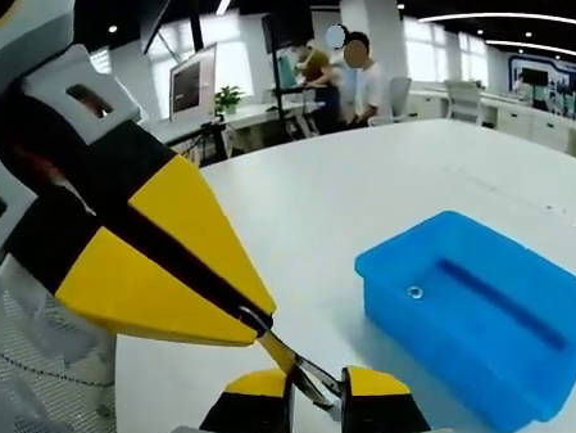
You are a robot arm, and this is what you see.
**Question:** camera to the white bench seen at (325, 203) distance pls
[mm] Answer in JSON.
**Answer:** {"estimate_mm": 405}

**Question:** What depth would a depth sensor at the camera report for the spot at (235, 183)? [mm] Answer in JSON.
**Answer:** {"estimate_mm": 560}

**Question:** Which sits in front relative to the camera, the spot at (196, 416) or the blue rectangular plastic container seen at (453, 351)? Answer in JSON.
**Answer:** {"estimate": "blue rectangular plastic container seen at (453, 351)"}

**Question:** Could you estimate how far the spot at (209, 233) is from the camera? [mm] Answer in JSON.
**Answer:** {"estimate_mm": 64}

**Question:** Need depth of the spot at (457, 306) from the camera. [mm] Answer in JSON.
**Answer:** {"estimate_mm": 188}

